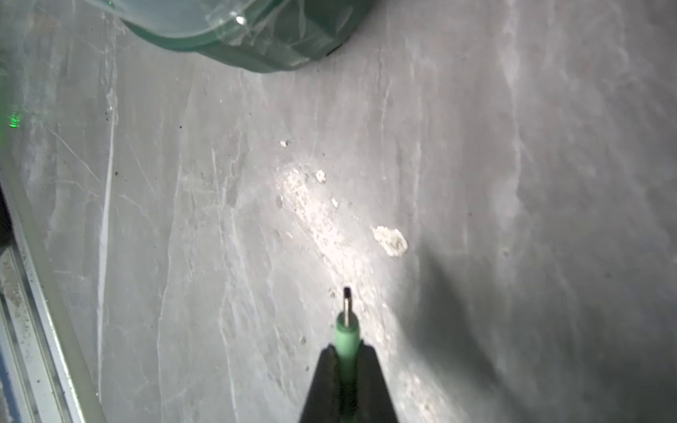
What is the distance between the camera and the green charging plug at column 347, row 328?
9.1 cm

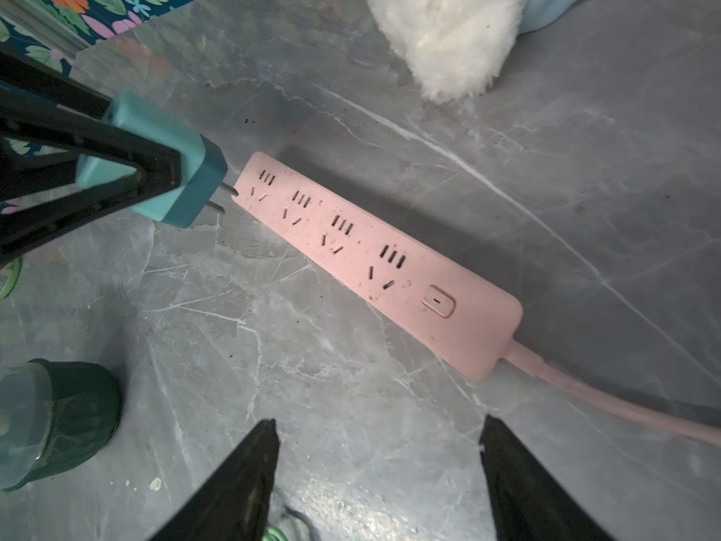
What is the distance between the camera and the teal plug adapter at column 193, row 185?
14.8 cm

